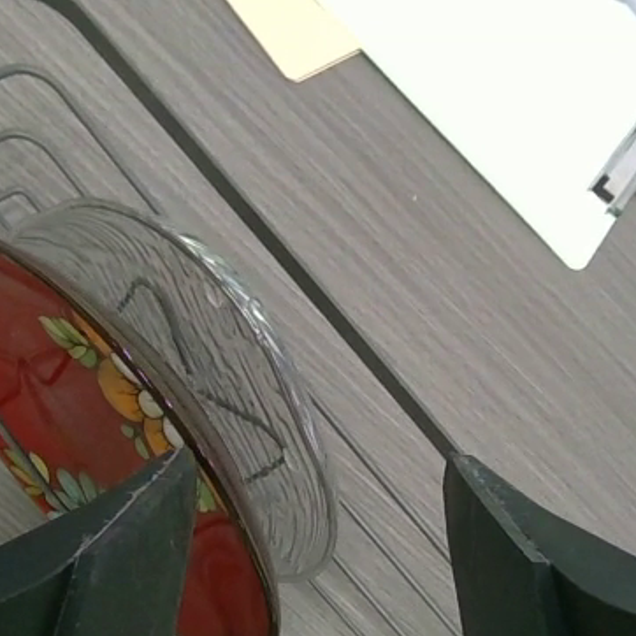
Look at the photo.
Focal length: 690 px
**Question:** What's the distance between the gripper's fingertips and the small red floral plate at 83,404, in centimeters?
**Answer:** 7.9 cm.

